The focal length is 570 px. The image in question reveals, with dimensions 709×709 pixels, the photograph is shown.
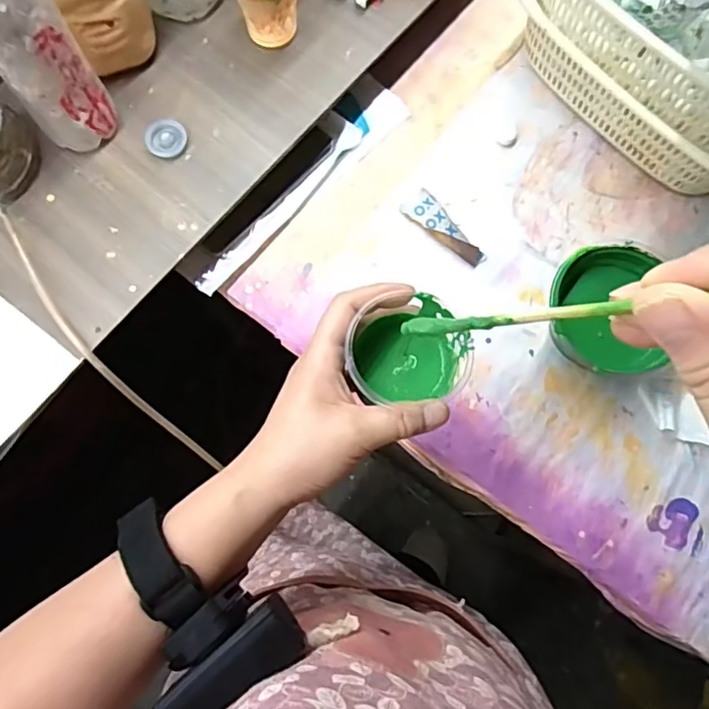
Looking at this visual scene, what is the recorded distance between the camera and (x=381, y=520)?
115.9cm

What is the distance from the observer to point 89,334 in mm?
457

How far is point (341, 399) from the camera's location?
295 mm

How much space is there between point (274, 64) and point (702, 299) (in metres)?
0.496

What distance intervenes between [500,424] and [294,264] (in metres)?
0.238

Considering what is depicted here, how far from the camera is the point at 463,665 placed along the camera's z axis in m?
0.313

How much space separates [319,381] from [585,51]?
1.368ft

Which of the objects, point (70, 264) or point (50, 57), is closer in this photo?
point (50, 57)

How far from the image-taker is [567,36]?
508 millimetres

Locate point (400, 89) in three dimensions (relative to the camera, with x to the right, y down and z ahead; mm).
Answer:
(48, -274, 589)

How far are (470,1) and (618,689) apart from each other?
3.909 feet

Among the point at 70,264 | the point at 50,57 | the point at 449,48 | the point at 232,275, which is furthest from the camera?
the point at 449,48

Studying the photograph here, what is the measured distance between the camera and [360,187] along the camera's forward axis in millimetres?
556

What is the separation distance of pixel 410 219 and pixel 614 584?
0.368 metres

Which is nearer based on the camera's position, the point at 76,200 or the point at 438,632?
the point at 438,632

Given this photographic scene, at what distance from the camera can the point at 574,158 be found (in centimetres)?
57.3

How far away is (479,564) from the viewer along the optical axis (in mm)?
1101

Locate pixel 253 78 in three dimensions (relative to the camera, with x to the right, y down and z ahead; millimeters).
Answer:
(-93, -252, 522)

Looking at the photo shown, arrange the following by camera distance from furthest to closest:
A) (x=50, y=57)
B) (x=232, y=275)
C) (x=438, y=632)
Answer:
(x=232, y=275) → (x=50, y=57) → (x=438, y=632)

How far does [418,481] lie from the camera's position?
1142 mm

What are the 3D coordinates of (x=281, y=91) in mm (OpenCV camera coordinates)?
(-67, -240, 522)

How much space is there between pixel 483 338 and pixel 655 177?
23.4 cm
